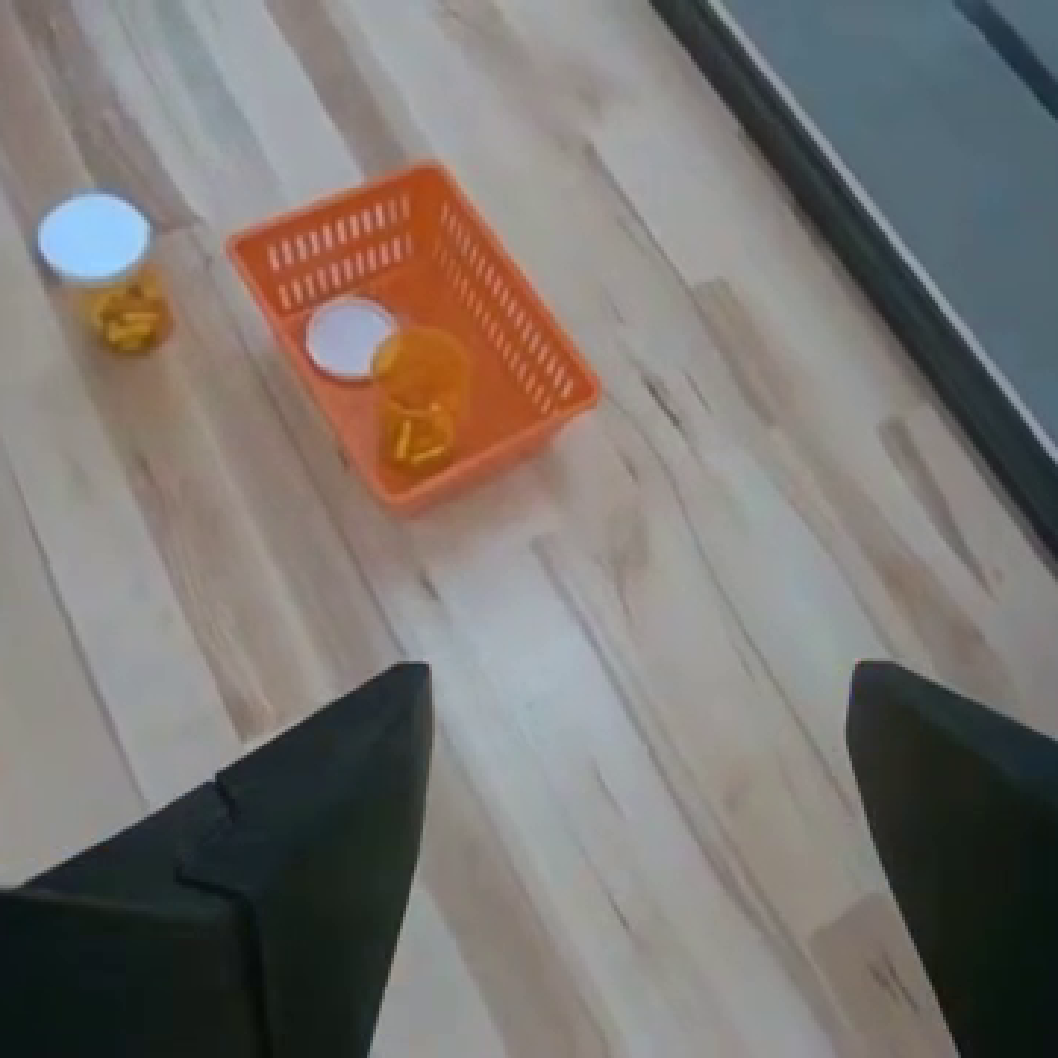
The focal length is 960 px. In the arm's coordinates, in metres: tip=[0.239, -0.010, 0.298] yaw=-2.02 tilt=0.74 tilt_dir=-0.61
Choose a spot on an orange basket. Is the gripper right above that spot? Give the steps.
Orange basket: at (489, 295)
Where the gripper would land: (469, 845)
Offset right in the picture ≈ -0.001 m
Offset up in the picture ≈ 0.257 m
Picture right, in the arm's axes = (cos(yaw), sin(yaw)) = (cos(-2.02), sin(-2.02)) = (-0.434, -0.901)
Picture up, in the arm's axes = (-sin(yaw), cos(yaw)) = (0.901, -0.434)
Move = offset right × picture right + offset up × picture up = -0.001 × (-0.434, -0.901) + 0.257 × (0.901, -0.434) = (0.232, -0.111) m
Target = tip + move = (0.239, -0.010) + (0.232, -0.111) = (0.471, -0.121) m
Distance to move = √(0.232² + (-0.111)²) = 0.257 m
Lined up (within 0.02 m)? 0.257 ≥ 0.02, so no
